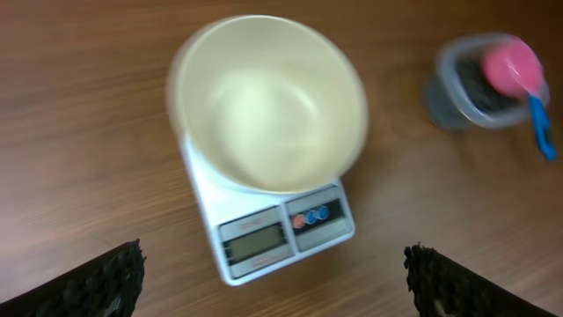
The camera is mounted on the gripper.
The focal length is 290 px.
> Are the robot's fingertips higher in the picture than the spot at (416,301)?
yes
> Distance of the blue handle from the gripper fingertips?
0.426 meters
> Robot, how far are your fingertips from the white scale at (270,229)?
0.201 meters
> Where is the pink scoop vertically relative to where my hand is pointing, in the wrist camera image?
up: 0.015 meters
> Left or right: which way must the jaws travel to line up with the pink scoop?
right
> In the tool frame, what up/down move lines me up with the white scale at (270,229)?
down: 0.120 meters
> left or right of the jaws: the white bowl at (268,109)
left
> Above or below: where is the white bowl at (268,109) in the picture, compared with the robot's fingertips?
above
